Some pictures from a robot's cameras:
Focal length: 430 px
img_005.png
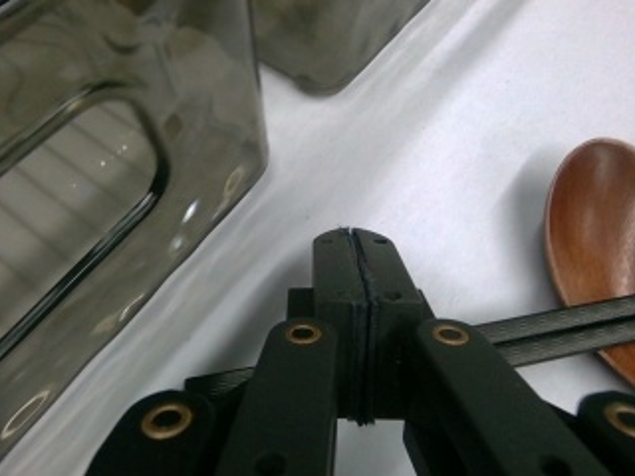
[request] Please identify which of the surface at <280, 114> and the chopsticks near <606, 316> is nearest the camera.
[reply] the chopsticks near <606, 316>
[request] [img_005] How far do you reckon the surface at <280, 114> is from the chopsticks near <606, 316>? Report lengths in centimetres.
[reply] 10 cm
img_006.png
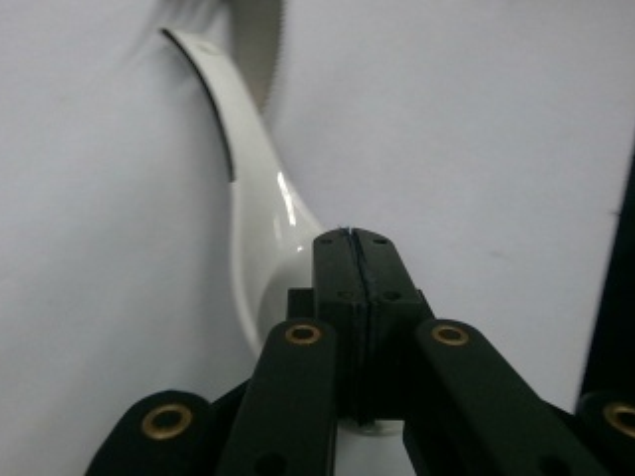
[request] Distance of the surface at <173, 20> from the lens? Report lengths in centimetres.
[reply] 15 cm
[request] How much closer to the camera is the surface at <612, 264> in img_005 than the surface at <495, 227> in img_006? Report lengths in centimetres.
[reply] 3 cm
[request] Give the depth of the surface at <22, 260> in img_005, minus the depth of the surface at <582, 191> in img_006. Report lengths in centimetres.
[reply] -3 cm
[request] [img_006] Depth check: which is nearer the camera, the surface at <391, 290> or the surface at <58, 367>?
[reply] the surface at <391, 290>
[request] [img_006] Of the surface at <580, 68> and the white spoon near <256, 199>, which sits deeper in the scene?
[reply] the surface at <580, 68>
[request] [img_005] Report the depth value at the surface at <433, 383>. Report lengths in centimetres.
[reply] 6 cm
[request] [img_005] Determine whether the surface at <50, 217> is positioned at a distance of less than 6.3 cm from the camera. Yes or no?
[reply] no
